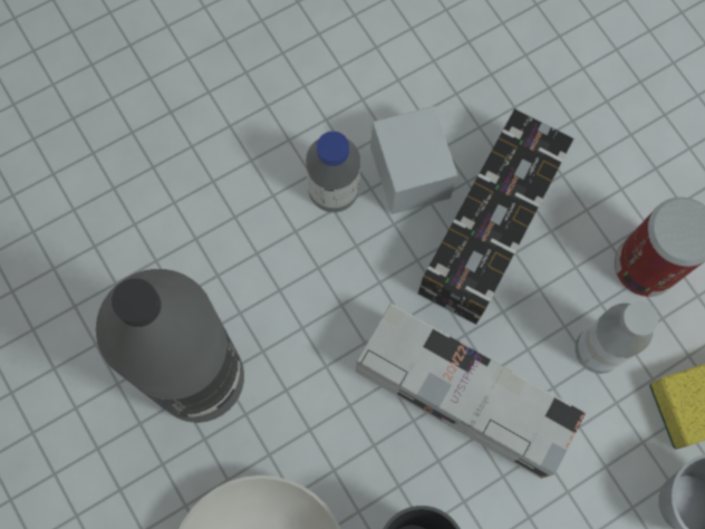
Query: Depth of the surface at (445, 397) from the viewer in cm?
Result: 88.4
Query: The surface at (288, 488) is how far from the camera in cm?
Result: 88.7
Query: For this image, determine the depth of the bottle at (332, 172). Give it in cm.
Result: 91.4
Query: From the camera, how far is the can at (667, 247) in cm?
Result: 86.6
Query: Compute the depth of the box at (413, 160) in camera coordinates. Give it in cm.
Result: 94.5
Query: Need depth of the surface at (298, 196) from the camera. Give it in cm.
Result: 100.4
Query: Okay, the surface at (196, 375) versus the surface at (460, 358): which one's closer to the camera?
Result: surface at (196, 375)
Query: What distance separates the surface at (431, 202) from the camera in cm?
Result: 99.9
